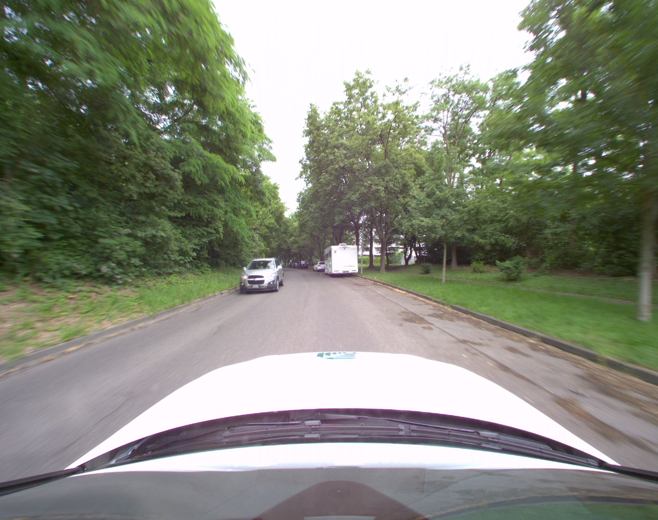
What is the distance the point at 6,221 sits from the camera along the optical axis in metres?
5.00

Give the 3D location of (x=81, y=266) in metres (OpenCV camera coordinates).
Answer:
(-7.18, 0.24, 7.00)

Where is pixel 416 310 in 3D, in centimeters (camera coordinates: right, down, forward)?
(245, 153, 731)

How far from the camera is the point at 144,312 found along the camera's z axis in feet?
22.1

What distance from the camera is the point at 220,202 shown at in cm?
1391

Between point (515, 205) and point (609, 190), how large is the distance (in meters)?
1.67

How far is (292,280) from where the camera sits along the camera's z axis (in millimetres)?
19508

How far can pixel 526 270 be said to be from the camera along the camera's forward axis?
17.3 metres

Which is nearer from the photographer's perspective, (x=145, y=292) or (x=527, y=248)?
(x=145, y=292)

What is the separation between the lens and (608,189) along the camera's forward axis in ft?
17.4

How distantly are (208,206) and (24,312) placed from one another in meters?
9.21

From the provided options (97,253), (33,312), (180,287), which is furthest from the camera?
(180,287)

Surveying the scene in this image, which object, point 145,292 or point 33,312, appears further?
point 145,292

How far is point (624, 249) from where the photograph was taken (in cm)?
1135

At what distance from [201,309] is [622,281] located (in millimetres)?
17546

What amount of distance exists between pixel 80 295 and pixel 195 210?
23.2 ft

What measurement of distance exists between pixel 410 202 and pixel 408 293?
17.5ft

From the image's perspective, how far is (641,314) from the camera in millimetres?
5071

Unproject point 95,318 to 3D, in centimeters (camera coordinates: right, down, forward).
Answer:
(-556, 138, 575)

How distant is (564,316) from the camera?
16.6ft

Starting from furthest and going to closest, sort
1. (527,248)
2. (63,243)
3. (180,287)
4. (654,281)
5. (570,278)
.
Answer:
1. (527,248)
2. (570,278)
3. (654,281)
4. (180,287)
5. (63,243)

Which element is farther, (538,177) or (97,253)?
(97,253)

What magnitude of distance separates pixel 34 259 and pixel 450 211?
14575 mm
